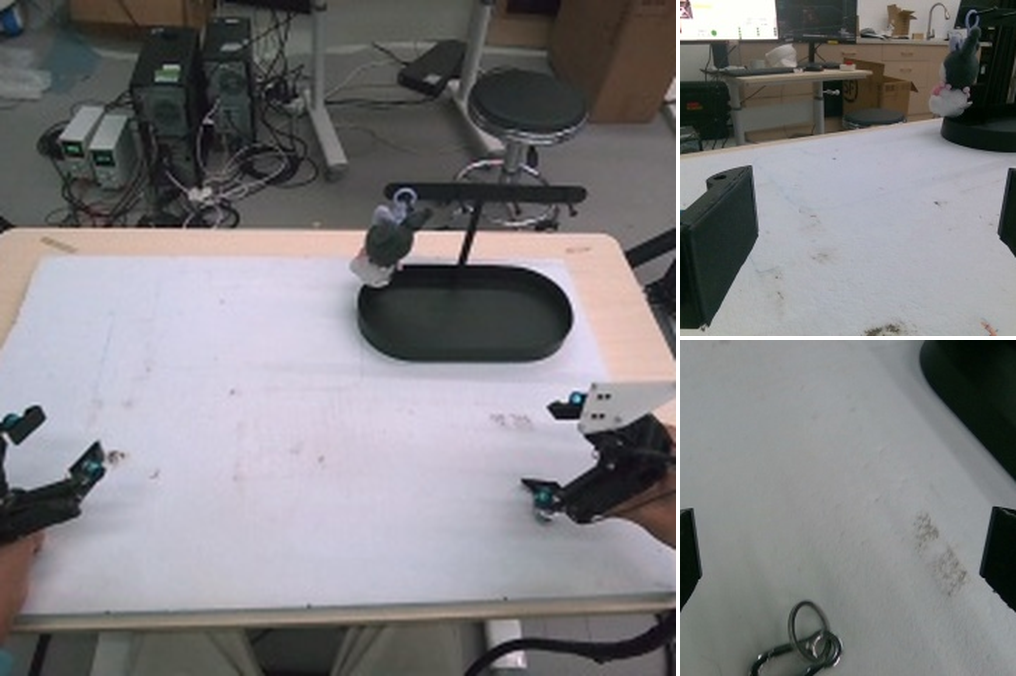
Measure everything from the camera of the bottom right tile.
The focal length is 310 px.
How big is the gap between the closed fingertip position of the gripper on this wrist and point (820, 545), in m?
0.073

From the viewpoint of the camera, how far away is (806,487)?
19.9cm

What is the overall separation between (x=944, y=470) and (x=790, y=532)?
12.3 cm

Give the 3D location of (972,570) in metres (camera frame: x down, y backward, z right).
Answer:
(0.038, -0.199, 0.075)

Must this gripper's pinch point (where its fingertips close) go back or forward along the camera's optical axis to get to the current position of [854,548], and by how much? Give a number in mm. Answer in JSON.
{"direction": "forward", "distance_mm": 75}

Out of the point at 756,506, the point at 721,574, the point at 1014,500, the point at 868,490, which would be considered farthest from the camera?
the point at 1014,500

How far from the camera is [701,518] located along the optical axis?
0.173 m

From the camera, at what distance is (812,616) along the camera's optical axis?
0.534 ft

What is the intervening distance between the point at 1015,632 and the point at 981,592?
0.026 m

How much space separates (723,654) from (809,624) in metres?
0.045

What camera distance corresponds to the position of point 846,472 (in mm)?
211

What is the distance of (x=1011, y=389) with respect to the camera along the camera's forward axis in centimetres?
29.6

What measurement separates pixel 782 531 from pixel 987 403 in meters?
0.176

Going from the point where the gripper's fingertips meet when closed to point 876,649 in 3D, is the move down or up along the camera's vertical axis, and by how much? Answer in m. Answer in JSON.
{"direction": "down", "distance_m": 0.068}

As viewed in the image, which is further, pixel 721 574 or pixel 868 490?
pixel 868 490

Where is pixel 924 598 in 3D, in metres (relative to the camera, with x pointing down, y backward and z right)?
(0.052, -0.183, 0.043)

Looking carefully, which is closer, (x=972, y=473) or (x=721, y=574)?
(x=721, y=574)

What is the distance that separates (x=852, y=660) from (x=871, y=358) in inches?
9.58

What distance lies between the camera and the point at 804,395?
236mm

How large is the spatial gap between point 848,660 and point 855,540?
0.218 ft

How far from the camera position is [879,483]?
0.214 m

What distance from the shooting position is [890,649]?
0.540ft

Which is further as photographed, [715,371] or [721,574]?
[715,371]

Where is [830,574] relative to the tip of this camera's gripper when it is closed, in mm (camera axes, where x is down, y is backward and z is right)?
(32, -64, -4)

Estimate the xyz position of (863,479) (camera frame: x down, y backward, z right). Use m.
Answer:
(-0.020, -0.212, 0.010)

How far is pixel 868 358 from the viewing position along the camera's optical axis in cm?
27.6

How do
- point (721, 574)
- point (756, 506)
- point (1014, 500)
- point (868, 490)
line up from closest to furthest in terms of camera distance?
point (721, 574), point (756, 506), point (868, 490), point (1014, 500)
